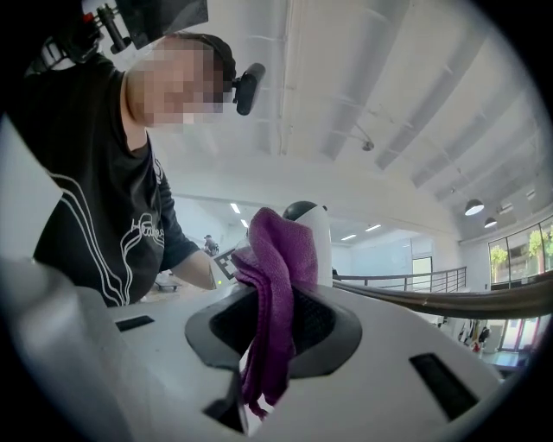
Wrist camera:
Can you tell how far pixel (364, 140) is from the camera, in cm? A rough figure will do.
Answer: 172 cm.
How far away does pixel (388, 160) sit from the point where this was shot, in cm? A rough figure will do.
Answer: 267 cm.
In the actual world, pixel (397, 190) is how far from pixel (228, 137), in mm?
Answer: 4782 mm.
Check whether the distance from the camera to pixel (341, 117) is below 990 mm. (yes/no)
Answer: No.
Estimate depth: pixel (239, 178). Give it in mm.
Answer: 2896 mm.
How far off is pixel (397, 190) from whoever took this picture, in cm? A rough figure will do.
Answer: 301 cm.
